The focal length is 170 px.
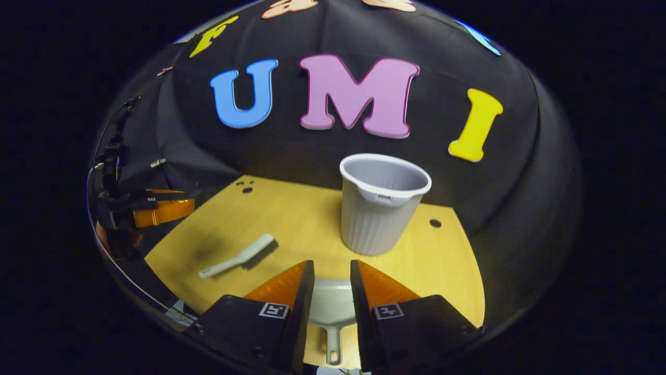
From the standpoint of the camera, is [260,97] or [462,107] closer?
[462,107]

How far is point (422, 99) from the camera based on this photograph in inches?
14.52

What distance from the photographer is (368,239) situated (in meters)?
0.39

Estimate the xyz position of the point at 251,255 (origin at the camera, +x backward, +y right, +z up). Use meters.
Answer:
(-0.361, -0.211, -0.187)

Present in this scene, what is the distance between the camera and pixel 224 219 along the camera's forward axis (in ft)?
1.79

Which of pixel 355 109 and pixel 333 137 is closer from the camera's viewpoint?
pixel 355 109

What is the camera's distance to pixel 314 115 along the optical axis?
49.7cm

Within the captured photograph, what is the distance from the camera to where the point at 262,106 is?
1.617 ft

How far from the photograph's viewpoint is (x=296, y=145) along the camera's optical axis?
0.61 metres

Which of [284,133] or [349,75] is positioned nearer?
[349,75]

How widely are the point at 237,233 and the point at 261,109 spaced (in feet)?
1.67

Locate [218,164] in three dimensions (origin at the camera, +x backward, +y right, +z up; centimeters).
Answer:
(-77.7, -65.8, 17.7)

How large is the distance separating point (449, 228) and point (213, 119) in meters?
1.14

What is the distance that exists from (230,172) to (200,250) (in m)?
0.58

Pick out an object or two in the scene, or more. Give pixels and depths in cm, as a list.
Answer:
- white dustpan (332, 312): 27.2 cm
- broom (239, 256): 34.5 cm
- grey ribbed garbage bin (382, 208): 31.7 cm

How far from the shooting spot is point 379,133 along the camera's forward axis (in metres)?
0.49

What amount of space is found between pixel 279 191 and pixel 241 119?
16.19 inches

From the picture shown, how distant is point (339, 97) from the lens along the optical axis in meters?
0.43
